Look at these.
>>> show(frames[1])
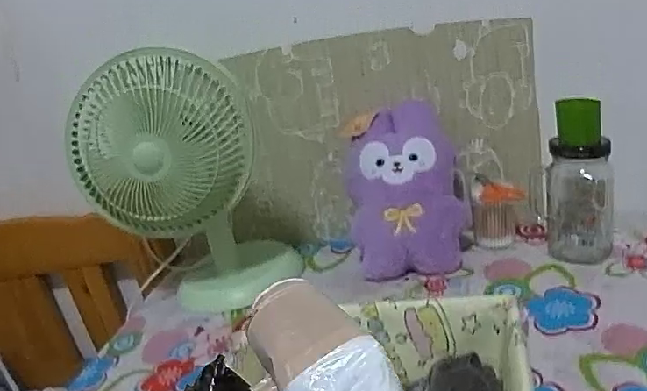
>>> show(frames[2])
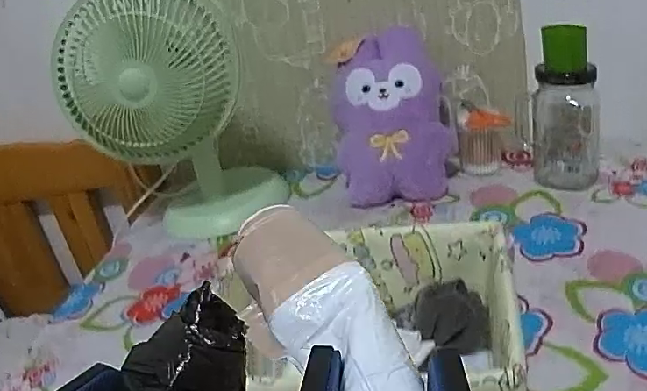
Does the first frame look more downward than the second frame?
No.
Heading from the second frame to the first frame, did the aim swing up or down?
Up.
